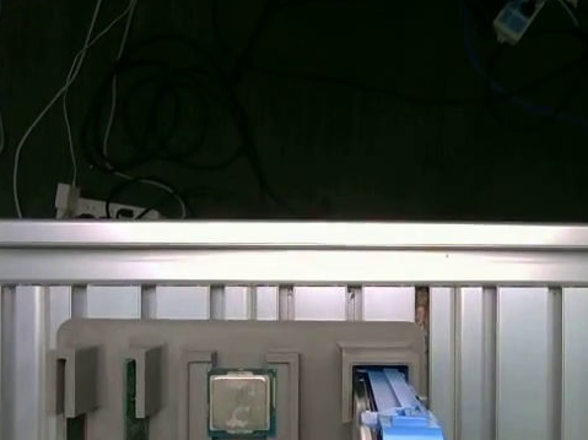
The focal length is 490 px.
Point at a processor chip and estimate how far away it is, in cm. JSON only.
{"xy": [241, 411], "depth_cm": 26.0}
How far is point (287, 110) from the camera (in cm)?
110.3
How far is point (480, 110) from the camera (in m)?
1.118
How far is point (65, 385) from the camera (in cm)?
24.7
